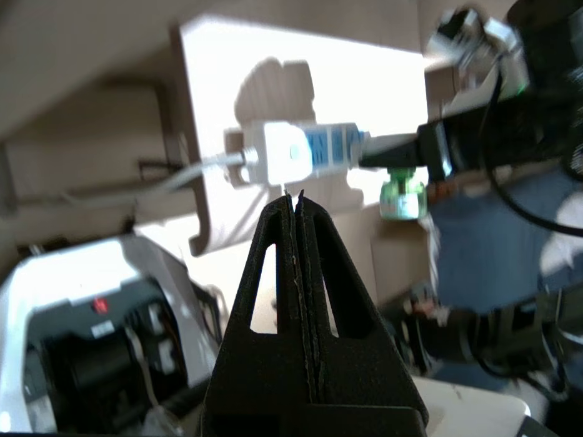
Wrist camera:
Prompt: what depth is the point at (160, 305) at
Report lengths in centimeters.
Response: 92.3 cm.

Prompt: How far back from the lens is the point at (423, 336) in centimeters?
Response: 63.9 cm.

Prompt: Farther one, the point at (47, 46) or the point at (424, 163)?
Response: The point at (47, 46).

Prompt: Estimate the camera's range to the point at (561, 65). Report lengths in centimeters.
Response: 27.8 cm.

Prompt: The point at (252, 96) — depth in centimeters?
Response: 39.9 cm.

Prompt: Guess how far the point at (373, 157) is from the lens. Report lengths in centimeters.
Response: 41.7 cm.

